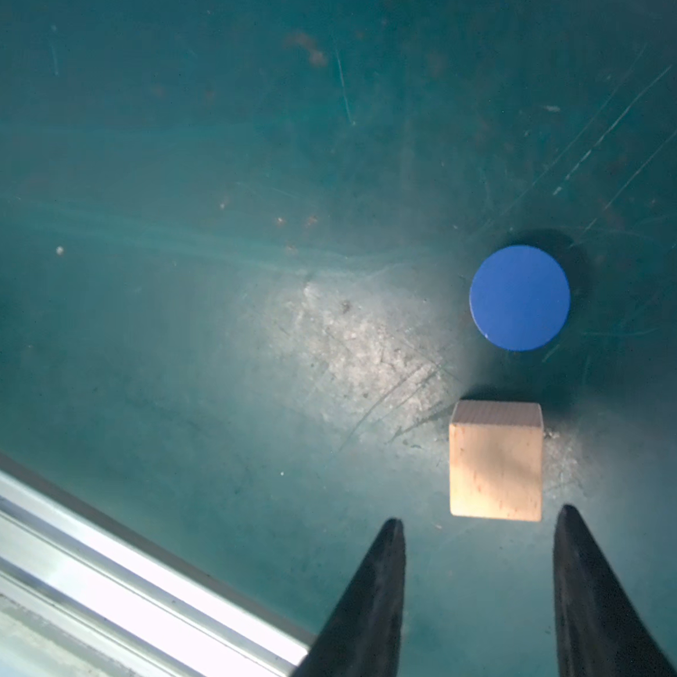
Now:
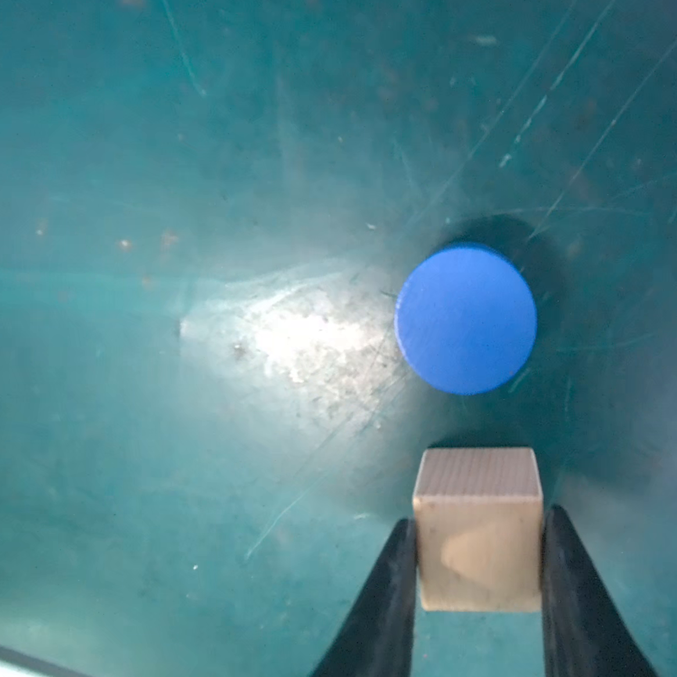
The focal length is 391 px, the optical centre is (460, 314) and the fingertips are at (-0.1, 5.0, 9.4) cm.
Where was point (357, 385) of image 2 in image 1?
[428, 343]
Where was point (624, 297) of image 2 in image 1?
[635, 299]
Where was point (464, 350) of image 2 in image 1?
[515, 319]
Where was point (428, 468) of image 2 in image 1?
[460, 410]
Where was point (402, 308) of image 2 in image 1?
[474, 285]
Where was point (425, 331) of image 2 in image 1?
[489, 303]
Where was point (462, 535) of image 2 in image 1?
[483, 455]
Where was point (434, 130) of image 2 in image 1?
[510, 165]
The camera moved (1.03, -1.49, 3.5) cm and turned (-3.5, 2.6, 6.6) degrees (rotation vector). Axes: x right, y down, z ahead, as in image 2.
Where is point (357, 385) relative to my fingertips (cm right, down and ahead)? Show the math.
Same point in image 1: (428, 343)
Lens distortion: small
Without the rotation = (428, 343) rotated by (3.5, -2.6, -6.6) degrees = (412, 324)
Disparity in y = 324 - 385 = -61 px
Pixels from centre = 324 - 314 = 10 px
Depth = (focal length * move down - pixels from centre * move ahead) / disparity = (391 * (-1.49) - 10 * 3.5) / (-61) = (-582.59 - 35) / (-61) = -617.59 / (-61) = 10.1 cm
Right of the camera = (x - centre x) * depth / focal length = (357 - 460) * 10.1 / 391 = -2.7 cm
Down from the camera = (y - centre y) * depth / focal length = (385 - 314) * 10.1 / 391 = 1.8 cm
From the fingertips = (right, down, depth) - fingertips = (-2.7, 1.8, 10.1) - (-0.1, 5.0, 9.4) = (-2.6, -3.2, 0.7) cm
Would closing now pinch that exact spot? no
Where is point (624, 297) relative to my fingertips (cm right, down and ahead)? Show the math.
Same point in image 1: (635, 299)
Lens distortion: small
Without the rotation = (635, 299) rotated by (3.5, -2.6, -6.6) degrees = (611, 257)
Disparity in y = 257 - 297 = -40 px
Pixels from centre = 257 - 314 = -57 px
Depth = (focal length * move down - pixels from centre * move ahead) / disparity = (391 * (-1.49) - (-57) * 3.5) / (-40) = (-582.59 - (-199.5)) / (-40) = -383.09 / (-40) = 9.6 cm
Right of the camera = (x - centre x) * depth / focal length = (624 - 460) * 9.6 / 391 = 4.0 cm
Down from the camera = (y - centre y) * depth / focal length = (297 - 314) * 9.6 / 391 = -0.4 cm
From the fingertips = (right, down, depth) - fingertips = (4.0, -0.4, 9.6) - (-0.1, 5.0, 9.4) = (4.1, -5.4, 0.2) cm
Would closing now pinch that exact spot? no
